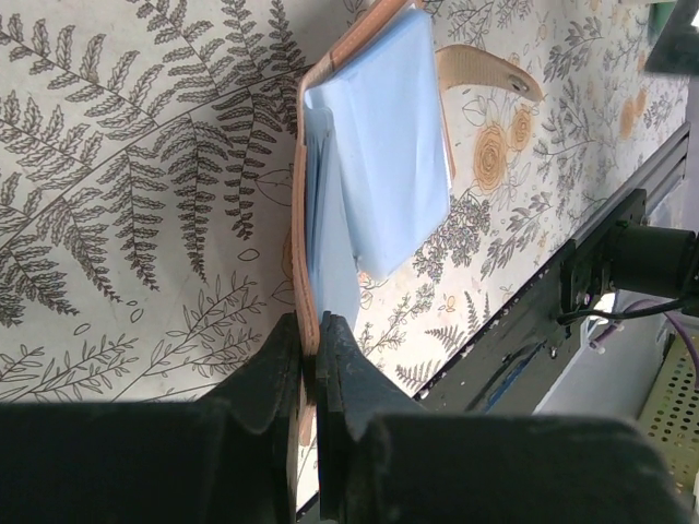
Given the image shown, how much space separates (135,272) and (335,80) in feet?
0.291

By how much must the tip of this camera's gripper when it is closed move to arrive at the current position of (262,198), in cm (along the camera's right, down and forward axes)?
(-2.1, -4.4, 2.7)

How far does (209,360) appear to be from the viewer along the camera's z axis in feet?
0.556

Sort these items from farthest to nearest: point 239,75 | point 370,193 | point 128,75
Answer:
1. point 370,193
2. point 239,75
3. point 128,75

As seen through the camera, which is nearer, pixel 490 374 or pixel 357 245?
pixel 357 245

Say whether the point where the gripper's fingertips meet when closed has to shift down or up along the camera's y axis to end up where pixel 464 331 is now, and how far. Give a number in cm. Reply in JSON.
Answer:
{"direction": "down", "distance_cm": 2.4}

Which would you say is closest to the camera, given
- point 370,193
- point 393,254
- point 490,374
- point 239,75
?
point 239,75

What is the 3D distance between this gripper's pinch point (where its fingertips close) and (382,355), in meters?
0.105

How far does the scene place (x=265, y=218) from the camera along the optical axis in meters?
0.178

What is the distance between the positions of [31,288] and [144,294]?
0.107 ft

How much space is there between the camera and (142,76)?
0.137m

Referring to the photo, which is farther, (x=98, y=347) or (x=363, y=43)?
(x=363, y=43)

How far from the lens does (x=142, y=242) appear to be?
0.145m

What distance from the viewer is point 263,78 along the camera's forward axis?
167mm

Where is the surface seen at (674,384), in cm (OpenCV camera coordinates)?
(50.7, 19.2, 76.0)

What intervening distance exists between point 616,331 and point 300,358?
1.747 feet

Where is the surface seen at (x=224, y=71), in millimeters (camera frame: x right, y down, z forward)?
(-42, -64, 156)

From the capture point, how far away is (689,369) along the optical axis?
78.0 cm

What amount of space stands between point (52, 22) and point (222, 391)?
108 mm

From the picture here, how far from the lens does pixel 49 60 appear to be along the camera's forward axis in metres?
0.118

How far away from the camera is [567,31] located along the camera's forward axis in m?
0.339

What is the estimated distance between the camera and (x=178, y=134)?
148 millimetres

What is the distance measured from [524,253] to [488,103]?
4.80 inches

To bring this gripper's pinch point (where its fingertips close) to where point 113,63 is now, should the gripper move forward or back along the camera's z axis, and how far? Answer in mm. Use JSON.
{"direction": "back", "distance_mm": 19}

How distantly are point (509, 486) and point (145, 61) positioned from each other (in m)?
0.148

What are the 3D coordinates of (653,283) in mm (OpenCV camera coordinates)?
(264, 19, 424)

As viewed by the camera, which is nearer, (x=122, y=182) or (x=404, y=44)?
(x=122, y=182)
